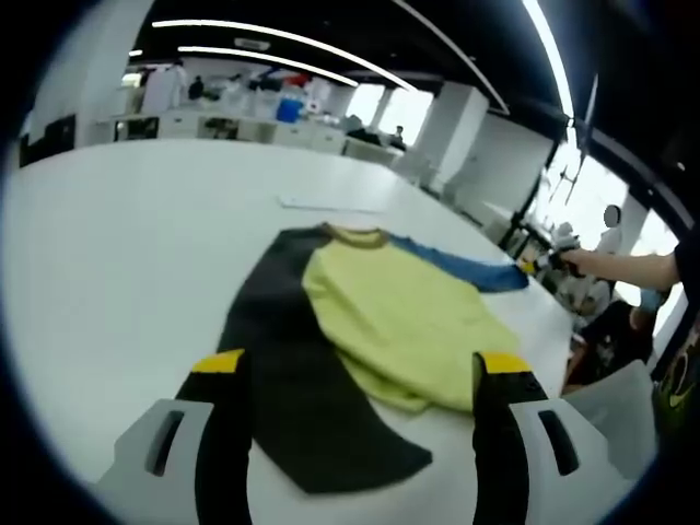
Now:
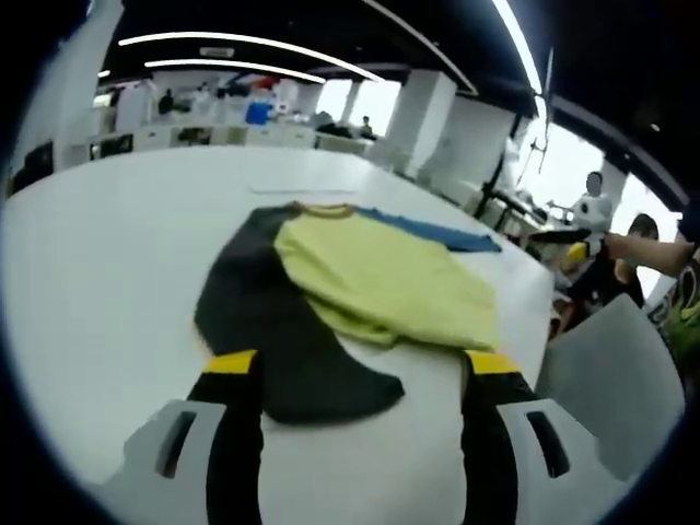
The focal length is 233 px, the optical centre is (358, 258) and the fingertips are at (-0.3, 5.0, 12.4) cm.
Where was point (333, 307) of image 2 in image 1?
[365, 367]
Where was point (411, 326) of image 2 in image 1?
[445, 395]
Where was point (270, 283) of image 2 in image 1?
[300, 334]
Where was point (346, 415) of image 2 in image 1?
[372, 484]
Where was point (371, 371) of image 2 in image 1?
[401, 440]
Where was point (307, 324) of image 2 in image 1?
[338, 380]
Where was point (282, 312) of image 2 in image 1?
[312, 367]
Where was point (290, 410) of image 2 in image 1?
[316, 479]
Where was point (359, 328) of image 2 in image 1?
[390, 393]
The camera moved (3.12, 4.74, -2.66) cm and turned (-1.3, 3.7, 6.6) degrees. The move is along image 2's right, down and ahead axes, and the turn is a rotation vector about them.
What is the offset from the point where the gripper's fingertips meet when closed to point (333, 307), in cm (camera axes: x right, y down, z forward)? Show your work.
In image 1: (365, 367)
Lens distortion: too large to triangulate
Estimated depth ≈ 23.3 cm
Right of the camera = (x - centre x) * depth / focal length = (333 - 358) * 23.3 / 233 = -2.5 cm
Down from the camera = (y - centre y) * depth / focal length = (307 - 258) * 23.3 / 233 = 4.9 cm
From the fingertips = (right, down, depth) - fingertips = (-2.5, 4.9, 23.3) - (-0.3, 5.0, 12.4) = (-2.2, -0.1, 10.9) cm
Between the fingers? no
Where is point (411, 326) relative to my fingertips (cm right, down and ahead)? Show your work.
In image 1: (445, 395)
Lens distortion: too large to triangulate
Estimated depth ≈ 21.4 cm
Right of the camera ≈ 5.1 cm
Down from the camera ≈ 6.6 cm
From the fingertips = (right, down, depth) - fingertips = (5.1, 6.6, 21.4) - (-0.3, 5.0, 12.4) = (5.4, 1.6, 9.0) cm
Between the fingers? no
